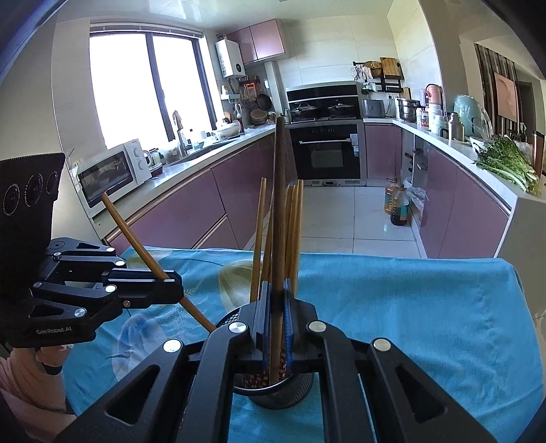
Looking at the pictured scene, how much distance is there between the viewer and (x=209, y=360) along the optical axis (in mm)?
56

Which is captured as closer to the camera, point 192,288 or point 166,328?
point 166,328

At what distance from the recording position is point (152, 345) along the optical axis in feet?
0.825

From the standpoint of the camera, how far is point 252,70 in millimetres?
2169

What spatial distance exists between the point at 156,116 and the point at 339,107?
184.2 cm

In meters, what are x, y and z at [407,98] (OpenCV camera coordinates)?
(1.544, -1.593, 1.665)

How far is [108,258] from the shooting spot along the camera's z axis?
0.366 ft

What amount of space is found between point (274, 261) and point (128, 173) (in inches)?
40.70

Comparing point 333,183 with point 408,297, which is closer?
point 408,297

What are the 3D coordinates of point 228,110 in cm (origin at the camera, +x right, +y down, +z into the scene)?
(-51.5, -140.2, 201.5)

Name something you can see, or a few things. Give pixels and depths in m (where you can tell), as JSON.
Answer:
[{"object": "oven", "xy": [325, 150], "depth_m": 2.132}, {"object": "cup", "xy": [283, 391]}]

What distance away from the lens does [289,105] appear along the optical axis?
2.285 meters

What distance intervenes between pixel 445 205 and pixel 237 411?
110.7cm

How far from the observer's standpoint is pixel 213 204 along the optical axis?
1161mm

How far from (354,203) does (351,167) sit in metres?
0.506

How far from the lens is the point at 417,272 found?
0.850 feet

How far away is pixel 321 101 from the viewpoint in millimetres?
2048

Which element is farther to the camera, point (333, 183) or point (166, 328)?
point (333, 183)
